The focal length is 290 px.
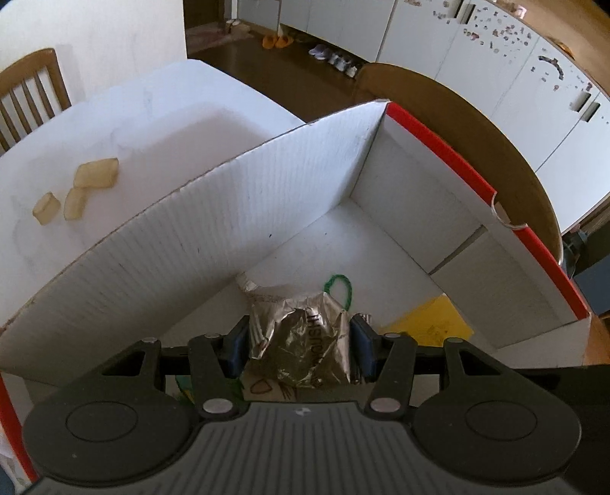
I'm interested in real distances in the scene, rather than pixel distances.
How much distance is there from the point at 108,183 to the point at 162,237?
0.18 meters

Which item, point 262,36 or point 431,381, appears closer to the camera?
point 431,381

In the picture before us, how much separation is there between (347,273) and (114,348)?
17.9 centimetres

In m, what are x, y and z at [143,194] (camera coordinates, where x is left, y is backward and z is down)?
(0.150, -0.236, -0.057)

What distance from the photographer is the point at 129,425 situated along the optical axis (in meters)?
0.05

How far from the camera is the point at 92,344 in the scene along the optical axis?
12.3cm

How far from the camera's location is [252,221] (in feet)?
0.56

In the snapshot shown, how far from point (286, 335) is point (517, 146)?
177.3cm

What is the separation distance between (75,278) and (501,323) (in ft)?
0.92

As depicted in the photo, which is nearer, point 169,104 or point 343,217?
point 343,217

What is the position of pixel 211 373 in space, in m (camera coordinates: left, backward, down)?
(0.026, -0.075, 0.034)

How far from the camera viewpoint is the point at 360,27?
1.43 meters

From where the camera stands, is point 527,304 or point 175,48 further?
point 175,48

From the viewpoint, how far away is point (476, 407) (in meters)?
0.05

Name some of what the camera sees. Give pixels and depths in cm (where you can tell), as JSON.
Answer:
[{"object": "crumpled silver foil snack bag", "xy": [300, 342], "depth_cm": 13.1}, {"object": "white cardboard box", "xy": [266, 198], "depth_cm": 16.4}, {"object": "table", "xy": [152, 114], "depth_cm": 28.9}, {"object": "green cord", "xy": [339, 286]}]

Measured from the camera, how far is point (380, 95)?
42.5cm

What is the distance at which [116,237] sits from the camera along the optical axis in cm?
9.8

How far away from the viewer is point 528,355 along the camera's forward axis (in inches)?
6.34
